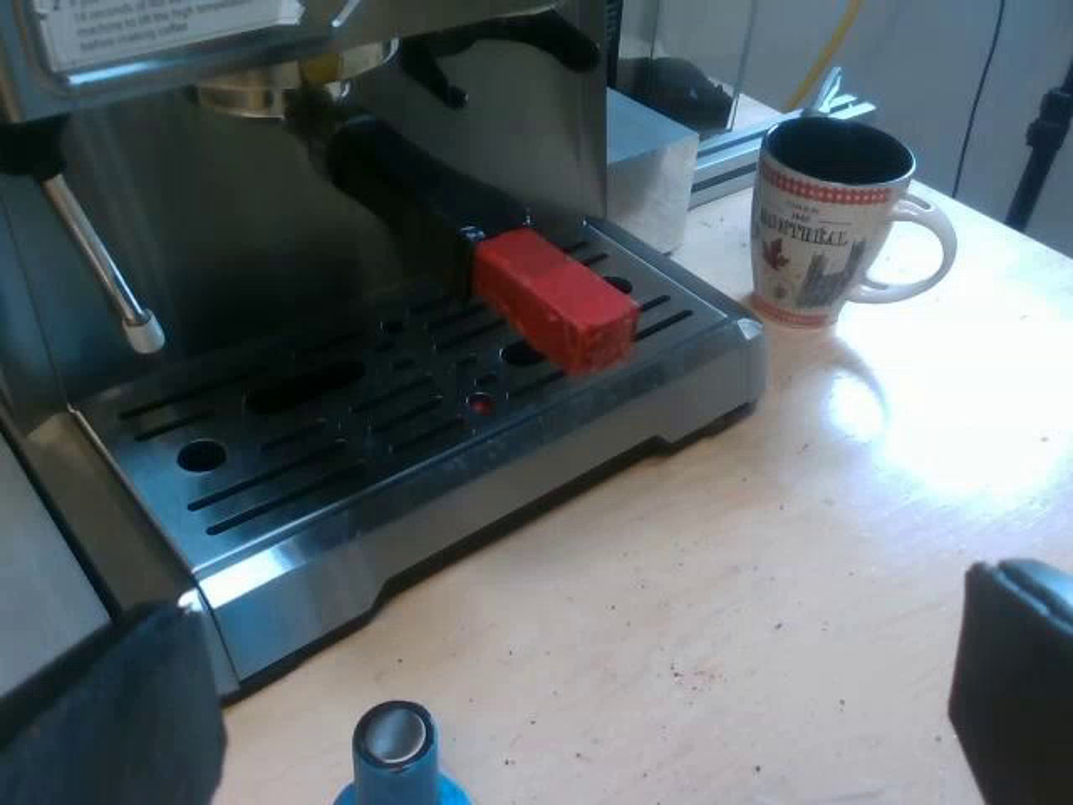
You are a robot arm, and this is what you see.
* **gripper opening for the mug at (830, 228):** 10 cm
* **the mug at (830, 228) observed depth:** 55 cm
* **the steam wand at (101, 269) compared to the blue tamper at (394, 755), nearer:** the blue tamper
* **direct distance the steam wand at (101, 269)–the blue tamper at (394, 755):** 22 cm
